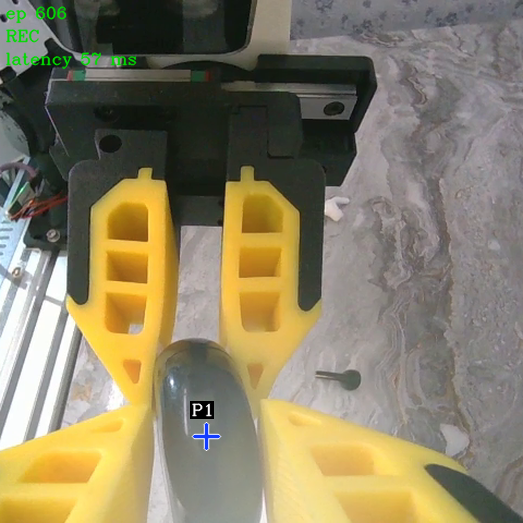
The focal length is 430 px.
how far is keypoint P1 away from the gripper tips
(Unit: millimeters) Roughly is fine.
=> Keypoint P1 is 16 millimetres away.
